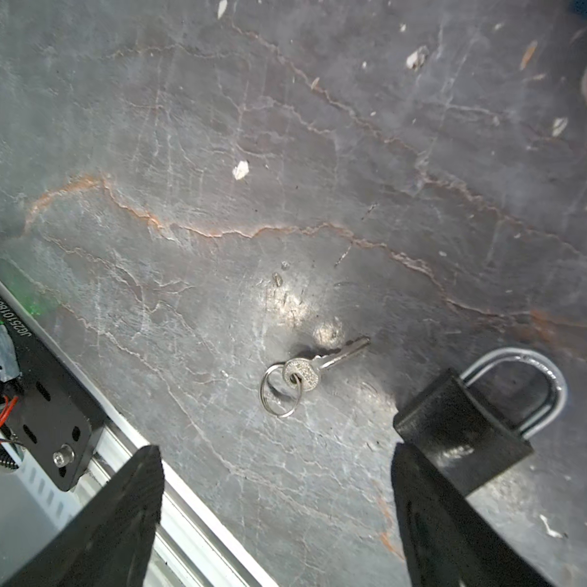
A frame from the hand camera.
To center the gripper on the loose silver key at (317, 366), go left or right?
right
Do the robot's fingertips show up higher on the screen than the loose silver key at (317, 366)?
no
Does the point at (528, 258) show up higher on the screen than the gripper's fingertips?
yes
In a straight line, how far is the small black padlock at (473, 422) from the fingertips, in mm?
65
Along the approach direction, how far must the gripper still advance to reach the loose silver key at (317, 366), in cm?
4.6
